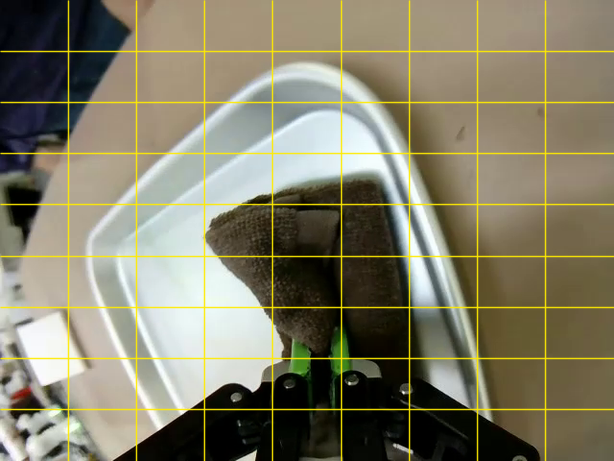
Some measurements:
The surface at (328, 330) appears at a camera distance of 124 mm.
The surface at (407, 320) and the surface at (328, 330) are 34 mm apart.
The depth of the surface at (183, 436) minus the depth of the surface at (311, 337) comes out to -41 mm.
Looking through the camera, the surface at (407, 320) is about 134 mm away.
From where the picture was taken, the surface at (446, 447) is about 79 mm away.
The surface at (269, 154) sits 166 mm from the camera.
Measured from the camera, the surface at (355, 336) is 129 mm away.
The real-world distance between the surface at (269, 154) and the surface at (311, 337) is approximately 90 mm.
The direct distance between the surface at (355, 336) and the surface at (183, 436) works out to 73 mm.
